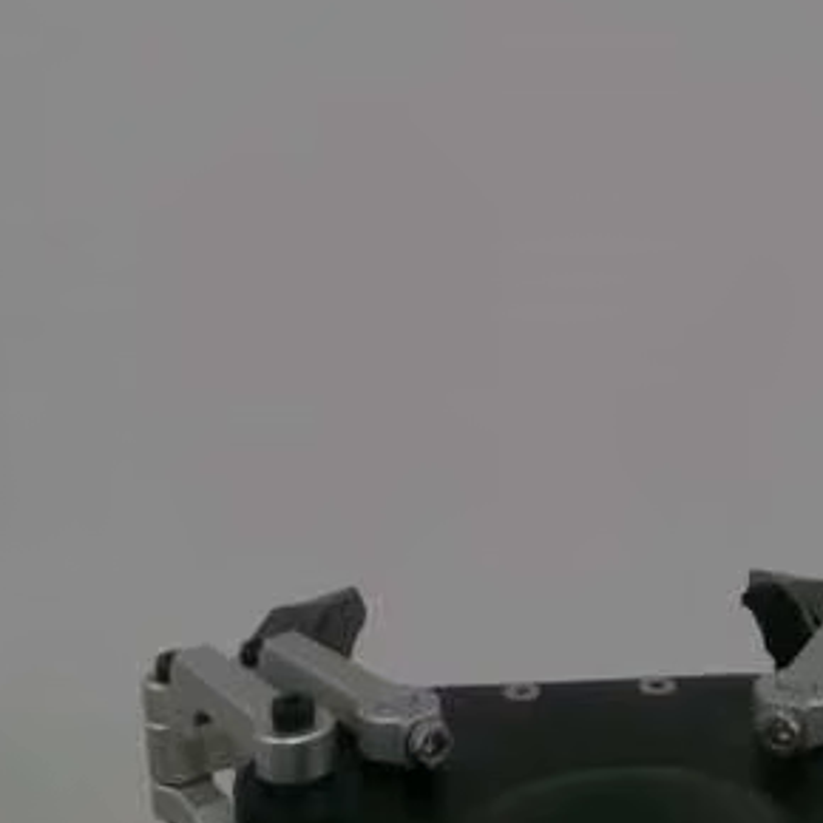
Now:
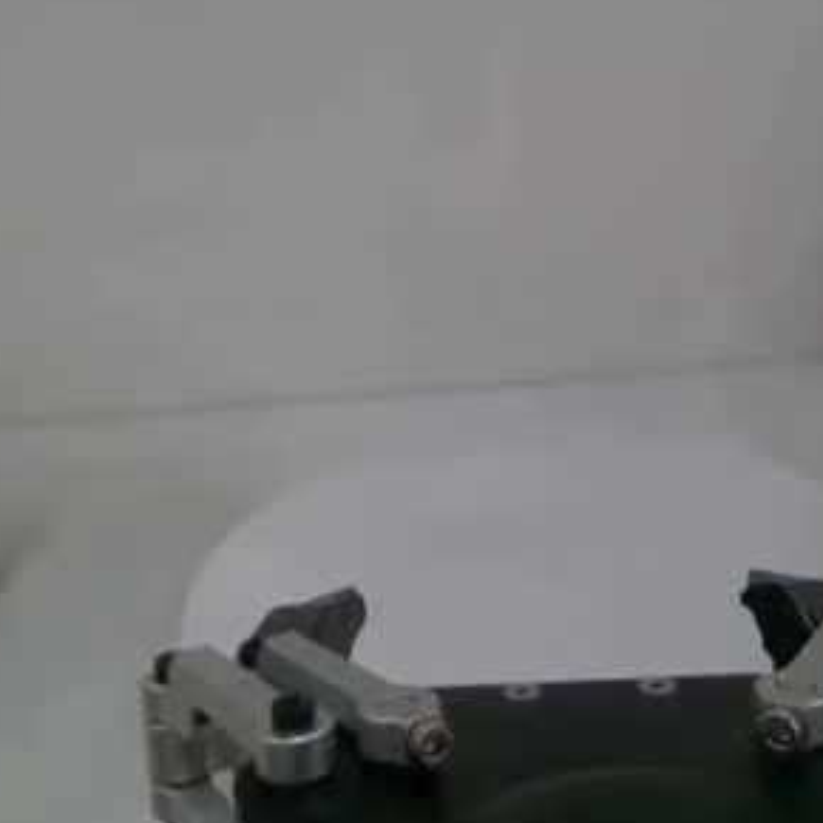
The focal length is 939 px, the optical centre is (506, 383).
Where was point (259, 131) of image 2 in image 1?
[424, 541]
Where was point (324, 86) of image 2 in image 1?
[511, 475]
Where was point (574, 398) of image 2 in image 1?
out of view
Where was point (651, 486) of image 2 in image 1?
out of view
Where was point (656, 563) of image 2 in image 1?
out of view
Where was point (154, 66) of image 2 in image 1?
[284, 468]
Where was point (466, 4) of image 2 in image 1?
[704, 347]
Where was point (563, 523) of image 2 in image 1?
out of view
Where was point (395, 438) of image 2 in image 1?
out of view
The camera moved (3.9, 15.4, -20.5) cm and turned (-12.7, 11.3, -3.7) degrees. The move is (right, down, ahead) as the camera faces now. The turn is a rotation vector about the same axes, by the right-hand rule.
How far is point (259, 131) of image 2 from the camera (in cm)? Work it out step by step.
Same point in image 1: (424, 541)
Lens distortion: small
Without the rotation = (424, 541) rotated by (12.7, -11.3, 3.7) degrees = (230, 321)
Disparity in y = 321 - 131 = 190 px
Pixels from centre = 321 - 383 = -62 px
Depth = (focal length × move down - pixels from centre × move ahead) / disparity = (939 × 15.4 - (-62) × (-20.5)) / 190 = (14460.6 - 1271) / 190 = 13189.6 / 190 = 69.4 cm
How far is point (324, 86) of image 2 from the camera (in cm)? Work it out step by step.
Same point in image 1: (511, 475)
Lens distortion: small
Without the rotation = (511, 475) rotated by (12.7, -11.3, 3.7) degrees = (323, 259)
Disparity in y = 259 - 86 = 173 px
Pixels from centre = 259 - 383 = -124 px
Depth = (focal length × move down - pixels from centre × move ahead) / disparity = (939 × 15.4 - (-124) × (-20.5)) / 173 = (14460.6 - 2542) / 173 = 11918.6 / 173 = 68.9 cm
